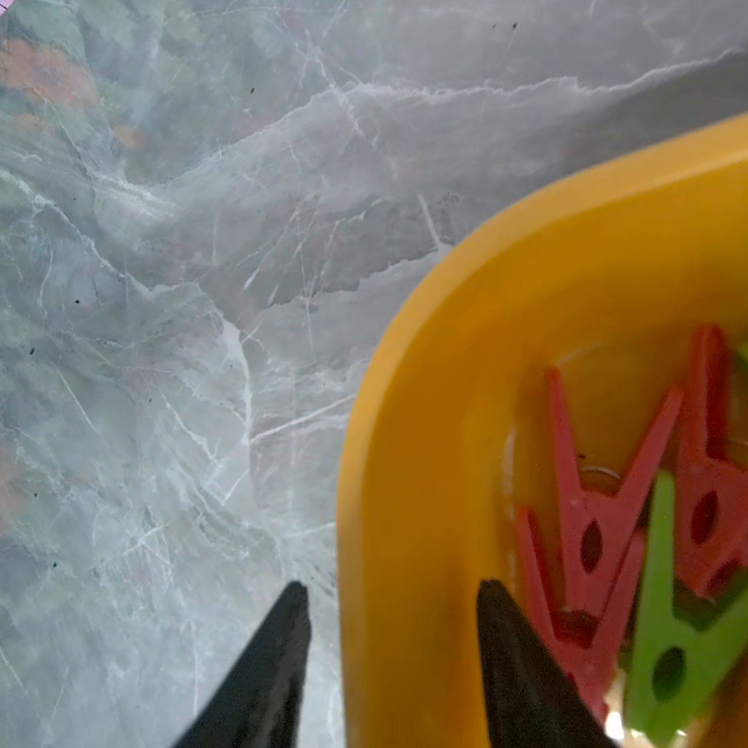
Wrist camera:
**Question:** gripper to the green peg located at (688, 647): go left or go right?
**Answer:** Easy: right.

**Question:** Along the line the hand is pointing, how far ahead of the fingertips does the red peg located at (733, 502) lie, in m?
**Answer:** It's 0.006 meters.

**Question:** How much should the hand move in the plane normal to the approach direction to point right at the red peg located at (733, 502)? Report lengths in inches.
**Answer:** Go 3.0 inches right and 0.9 inches up.

